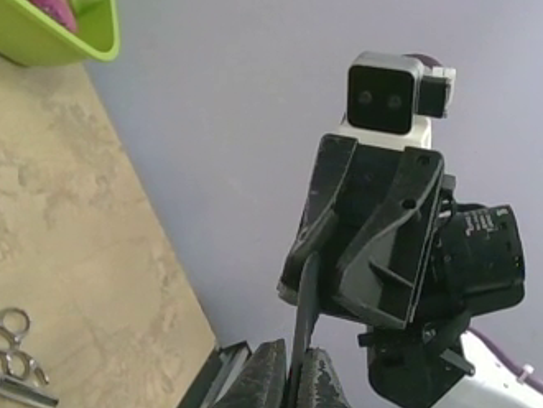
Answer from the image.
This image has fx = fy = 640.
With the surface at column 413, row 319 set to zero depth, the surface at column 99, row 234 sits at 228 mm.
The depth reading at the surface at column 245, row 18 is 770 mm.
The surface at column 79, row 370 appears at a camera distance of 551 mm.
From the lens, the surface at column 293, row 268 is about 293 mm away.
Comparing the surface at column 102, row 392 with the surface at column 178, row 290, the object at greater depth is the surface at column 178, row 290.
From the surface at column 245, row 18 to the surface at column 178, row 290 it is 328 mm.
